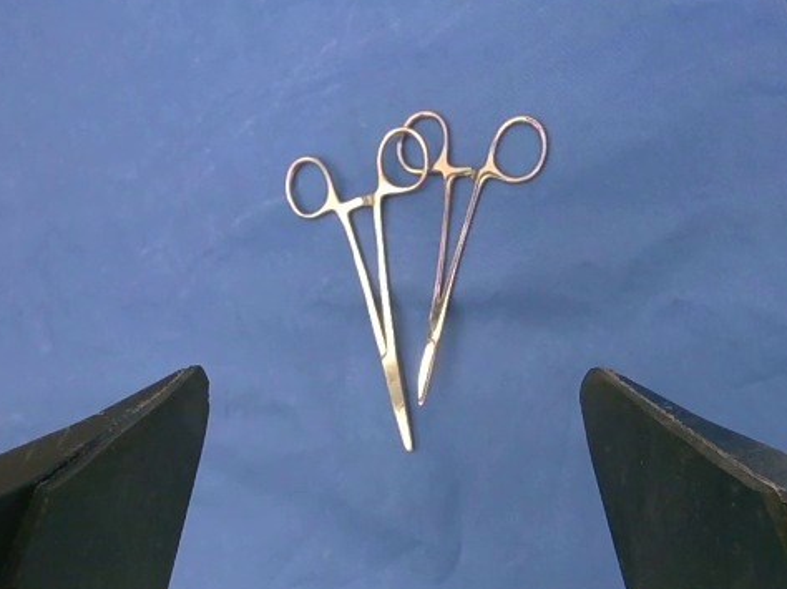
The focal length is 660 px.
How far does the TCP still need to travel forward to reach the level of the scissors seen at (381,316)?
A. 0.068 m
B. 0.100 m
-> B
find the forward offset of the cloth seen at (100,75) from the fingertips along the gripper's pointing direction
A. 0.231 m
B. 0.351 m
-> A
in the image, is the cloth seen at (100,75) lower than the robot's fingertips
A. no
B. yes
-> A
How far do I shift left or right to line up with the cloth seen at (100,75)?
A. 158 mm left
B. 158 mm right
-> A
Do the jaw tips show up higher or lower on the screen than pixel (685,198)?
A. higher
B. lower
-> B
